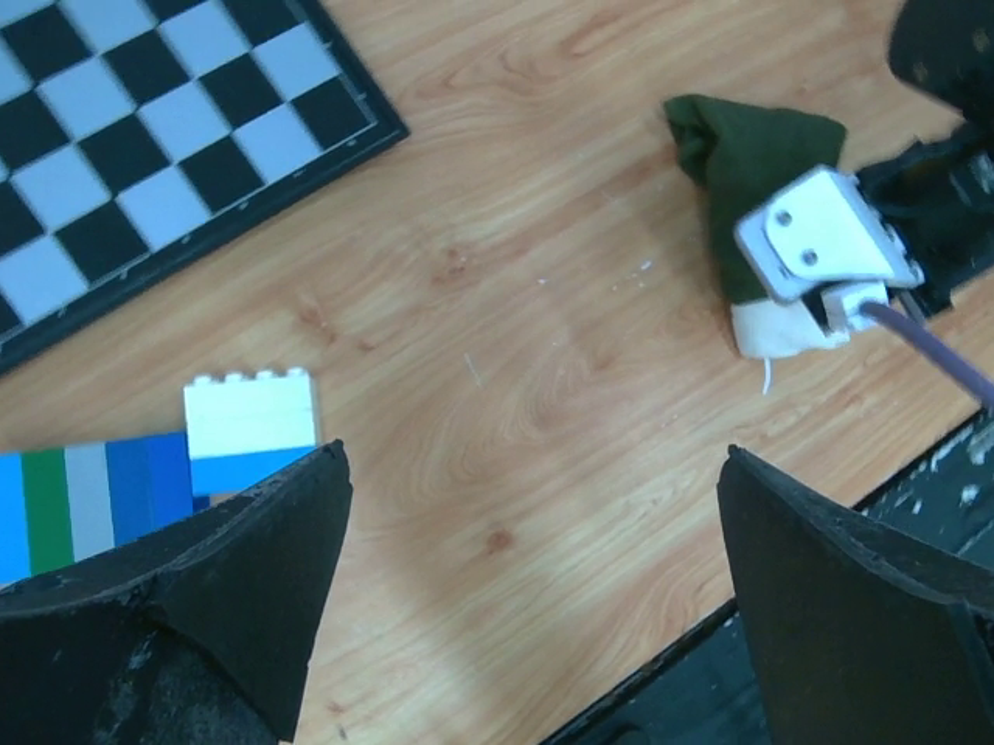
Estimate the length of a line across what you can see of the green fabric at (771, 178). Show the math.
Actual size ≈ 9.1 cm
Endpoints: (706, 202), (837, 156)
Apparent size = √((837 - 706)² + (202 - 156)²) = 139 px
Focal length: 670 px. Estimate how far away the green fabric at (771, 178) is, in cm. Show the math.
Distance from the camera = focal length × actual size / apparent size = 670 × 9.1 / 139 = 43.9 cm
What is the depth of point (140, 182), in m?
0.364
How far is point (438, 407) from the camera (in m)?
0.406
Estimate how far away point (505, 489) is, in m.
0.409
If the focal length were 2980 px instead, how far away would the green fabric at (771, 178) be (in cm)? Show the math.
Distance from the camera = focal length × actual size / apparent size = 2980 × 9.1 / 139 = 195.1 cm
